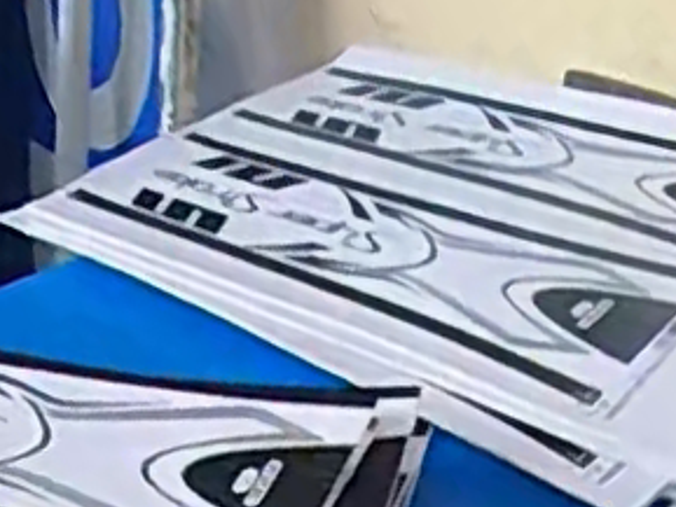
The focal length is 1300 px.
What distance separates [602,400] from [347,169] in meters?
0.204

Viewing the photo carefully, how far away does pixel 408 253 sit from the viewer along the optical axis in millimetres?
531

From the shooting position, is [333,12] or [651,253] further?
[333,12]

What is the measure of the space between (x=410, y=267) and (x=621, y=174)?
119 mm

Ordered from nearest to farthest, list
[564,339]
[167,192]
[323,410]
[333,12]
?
[323,410] < [564,339] < [167,192] < [333,12]

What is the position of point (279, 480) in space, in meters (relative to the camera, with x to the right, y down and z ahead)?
(-0.017, 0.067, 0.385)

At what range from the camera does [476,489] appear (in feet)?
1.352

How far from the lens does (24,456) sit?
405 mm

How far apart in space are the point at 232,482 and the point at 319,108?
0.315 meters

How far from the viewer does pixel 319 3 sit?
1.557 metres

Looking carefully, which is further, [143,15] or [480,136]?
[143,15]

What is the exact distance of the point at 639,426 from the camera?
0.425 m

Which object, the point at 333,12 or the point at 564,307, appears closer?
the point at 564,307

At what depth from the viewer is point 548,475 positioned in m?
0.416

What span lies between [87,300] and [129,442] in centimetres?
13.5

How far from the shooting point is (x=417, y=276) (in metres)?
0.519

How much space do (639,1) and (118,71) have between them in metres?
0.812

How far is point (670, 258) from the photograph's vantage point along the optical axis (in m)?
0.513

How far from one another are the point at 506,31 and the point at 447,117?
731 millimetres

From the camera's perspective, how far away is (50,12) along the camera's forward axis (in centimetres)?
180.3

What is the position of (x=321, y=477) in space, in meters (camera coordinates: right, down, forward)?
(-0.005, 0.067, 0.386)

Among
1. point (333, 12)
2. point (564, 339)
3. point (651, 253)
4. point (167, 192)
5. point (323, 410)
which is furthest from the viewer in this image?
point (333, 12)

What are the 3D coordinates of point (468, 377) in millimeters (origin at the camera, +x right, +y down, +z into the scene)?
(45, 43, 450)
